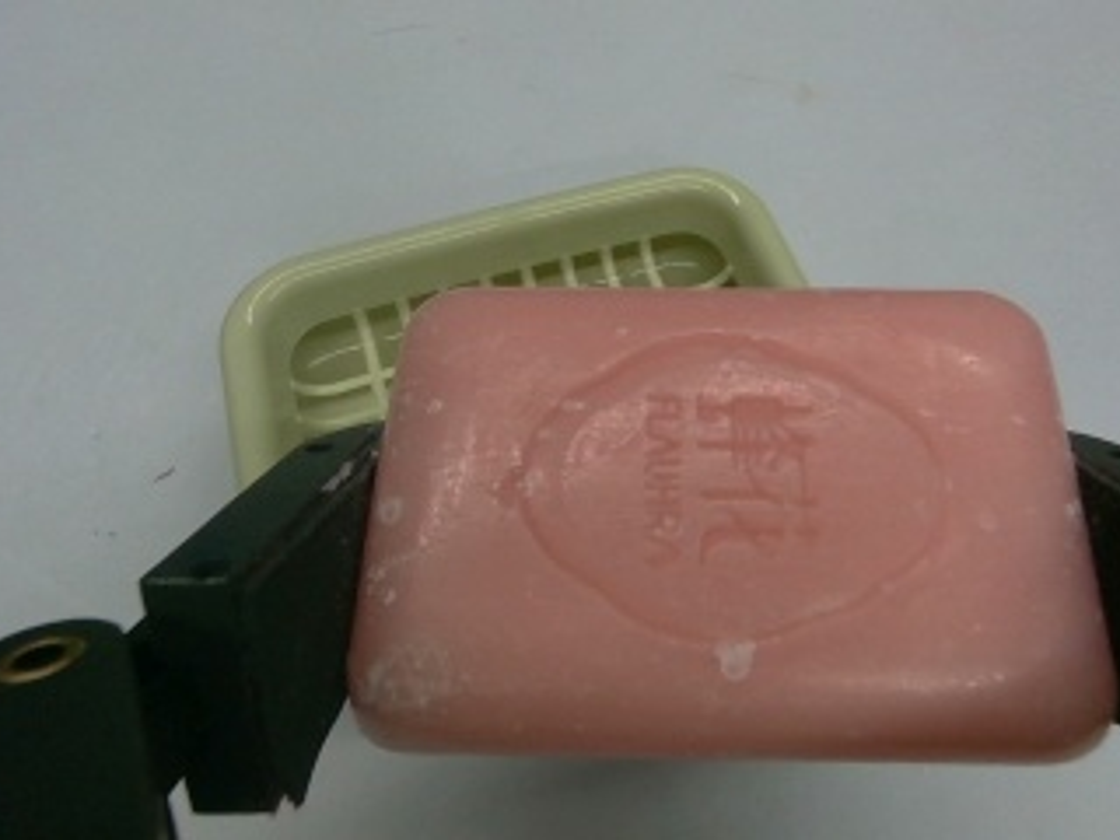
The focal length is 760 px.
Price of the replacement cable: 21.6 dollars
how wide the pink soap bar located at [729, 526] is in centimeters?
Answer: 4.5 centimetres
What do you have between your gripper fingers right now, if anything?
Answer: I'm holding a pink bar of soap.
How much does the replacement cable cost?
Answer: 21.6 dollars
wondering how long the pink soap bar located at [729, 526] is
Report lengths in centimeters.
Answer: 6.9 centimetres
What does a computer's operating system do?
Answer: It manages the computer's hardware and lets other programs run on it.
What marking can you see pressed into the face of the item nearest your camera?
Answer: It has a rounded outline with some characters and letters stamped inside it.
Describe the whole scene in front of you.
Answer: My dark gripper fingers are holding a pink bar of soap up close to the camera. Behind it, a pale green soap dish with a slotted base rests on a plain, light grey surface.
